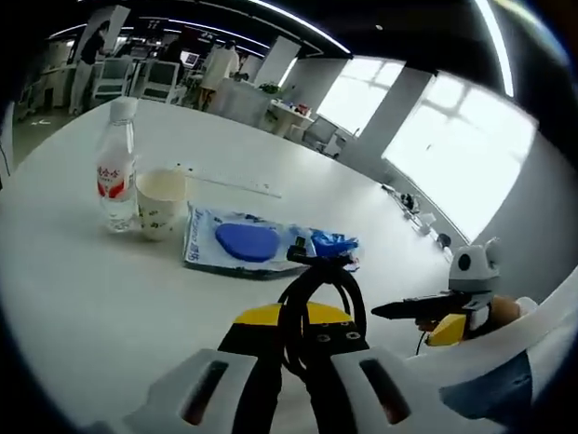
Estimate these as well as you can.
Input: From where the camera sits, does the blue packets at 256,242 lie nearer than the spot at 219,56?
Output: yes
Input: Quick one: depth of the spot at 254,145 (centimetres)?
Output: 70.5 centimetres.
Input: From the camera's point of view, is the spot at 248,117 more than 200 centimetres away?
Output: no
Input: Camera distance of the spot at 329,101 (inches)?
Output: It's roughly 145.8 inches from the lens.
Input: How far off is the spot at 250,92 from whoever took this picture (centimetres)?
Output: Roughly 131.0 centimetres.
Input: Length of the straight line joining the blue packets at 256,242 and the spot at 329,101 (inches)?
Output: That's roughly 170.8 inches.
